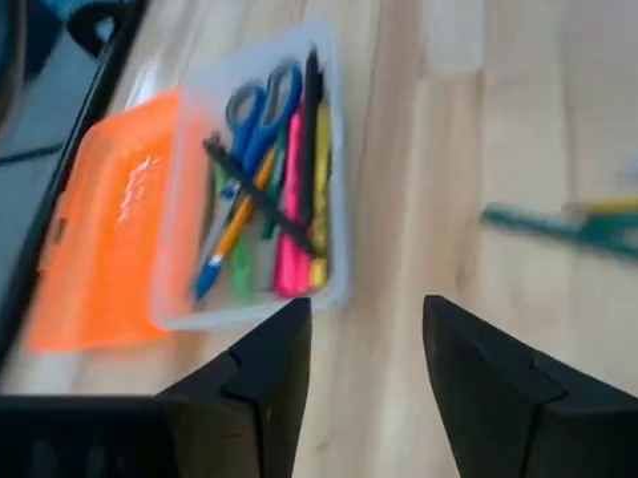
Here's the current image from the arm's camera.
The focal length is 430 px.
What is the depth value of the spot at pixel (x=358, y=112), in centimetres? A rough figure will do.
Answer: About 31 cm
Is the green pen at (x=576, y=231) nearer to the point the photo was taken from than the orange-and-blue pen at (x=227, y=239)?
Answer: Yes
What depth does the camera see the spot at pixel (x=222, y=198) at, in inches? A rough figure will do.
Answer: About 12 in
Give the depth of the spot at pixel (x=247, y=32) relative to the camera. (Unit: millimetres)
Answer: About 417 mm
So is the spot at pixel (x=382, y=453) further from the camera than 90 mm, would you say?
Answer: Yes
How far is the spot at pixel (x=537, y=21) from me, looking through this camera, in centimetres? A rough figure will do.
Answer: About 27 cm
